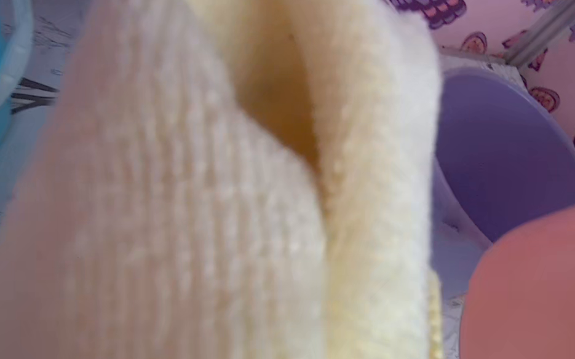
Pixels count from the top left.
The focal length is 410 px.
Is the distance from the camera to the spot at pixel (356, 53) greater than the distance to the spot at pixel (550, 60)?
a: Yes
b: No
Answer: b
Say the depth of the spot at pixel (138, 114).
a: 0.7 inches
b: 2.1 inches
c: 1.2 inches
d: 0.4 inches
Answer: b
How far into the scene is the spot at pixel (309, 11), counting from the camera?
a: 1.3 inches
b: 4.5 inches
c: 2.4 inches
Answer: c
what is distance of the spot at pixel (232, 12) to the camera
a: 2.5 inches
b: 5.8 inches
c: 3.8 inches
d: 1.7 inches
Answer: a
